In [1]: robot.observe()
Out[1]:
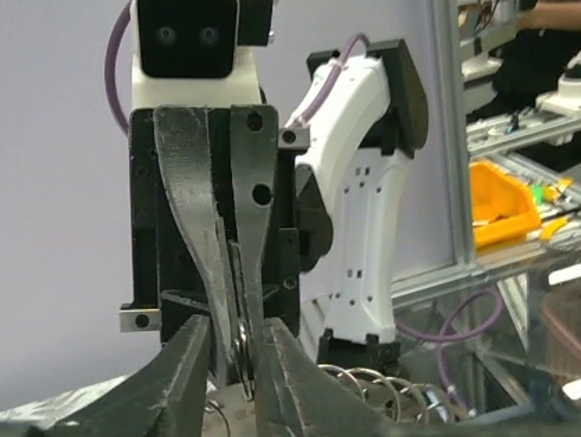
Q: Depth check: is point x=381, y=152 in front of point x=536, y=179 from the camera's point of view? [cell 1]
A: yes
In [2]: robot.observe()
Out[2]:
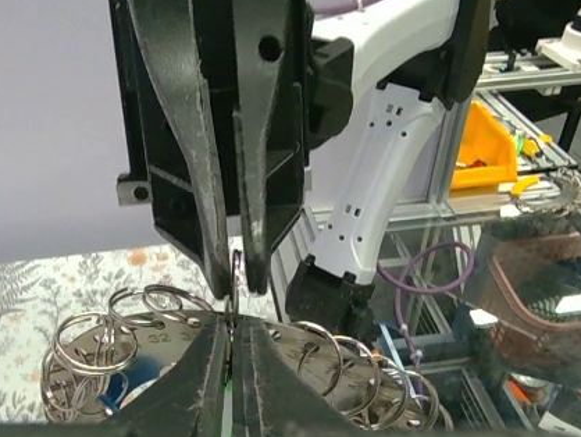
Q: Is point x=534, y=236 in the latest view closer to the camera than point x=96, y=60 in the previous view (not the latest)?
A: no
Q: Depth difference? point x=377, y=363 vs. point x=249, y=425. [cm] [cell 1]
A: 37.9
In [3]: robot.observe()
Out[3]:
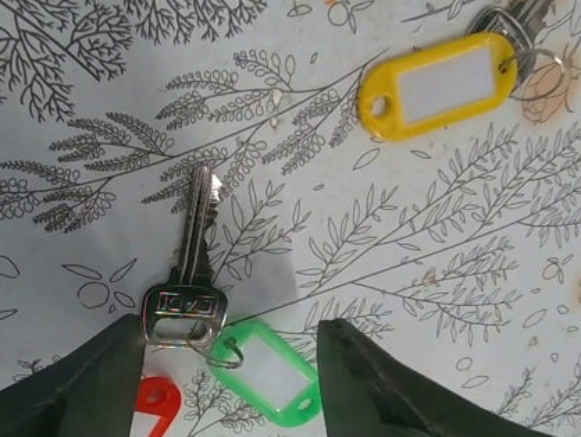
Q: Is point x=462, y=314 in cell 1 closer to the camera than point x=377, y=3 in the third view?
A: no
